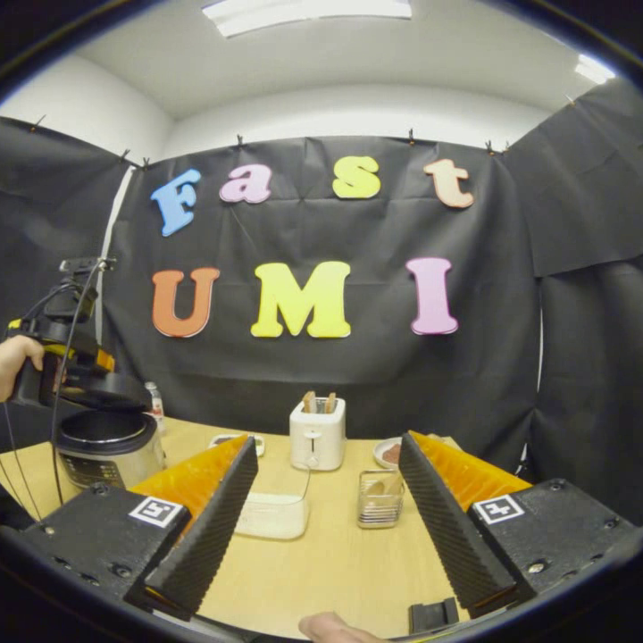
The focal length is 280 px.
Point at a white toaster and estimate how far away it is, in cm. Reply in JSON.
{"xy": [317, 433], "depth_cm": 60.3}
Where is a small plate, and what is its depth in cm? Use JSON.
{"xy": [388, 453], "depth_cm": 67.9}
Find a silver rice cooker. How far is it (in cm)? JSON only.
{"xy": [109, 447], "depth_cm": 33.4}
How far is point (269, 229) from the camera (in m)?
1.06
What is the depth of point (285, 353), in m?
1.01
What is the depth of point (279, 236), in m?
1.05
